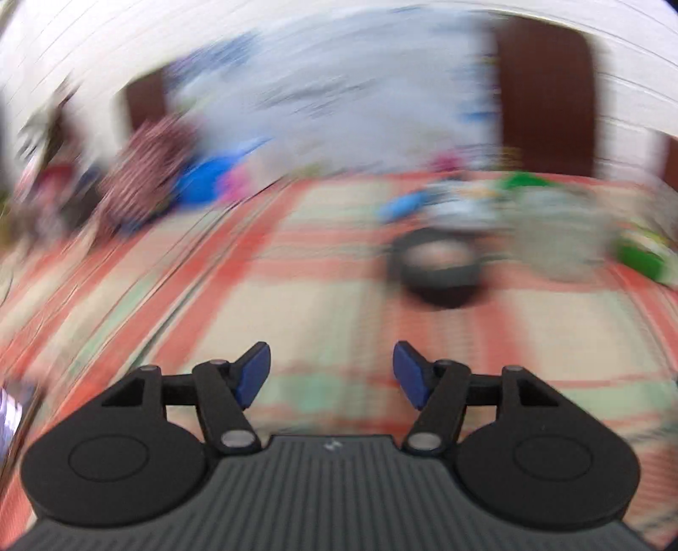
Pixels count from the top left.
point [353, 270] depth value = 228 mm
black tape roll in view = yes
